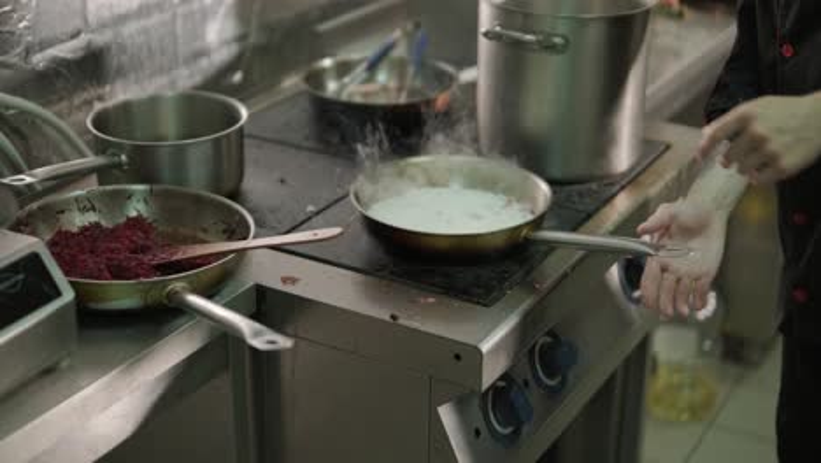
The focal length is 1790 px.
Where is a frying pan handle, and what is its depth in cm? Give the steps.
Pixel: (609, 244)
Endpoints: (528, 235), (688, 253)
Size in the image = √((688 - 528)² + (253 - 235)²) = 161 px
Actual size ≈ 20.5 cm
Distance from the camera = focal length × actual size / size in the image = 1790 × 20.5 / 161 = 227.9 cm
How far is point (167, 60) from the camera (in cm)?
273.0
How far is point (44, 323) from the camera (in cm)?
203.8
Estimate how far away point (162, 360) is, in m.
2.15
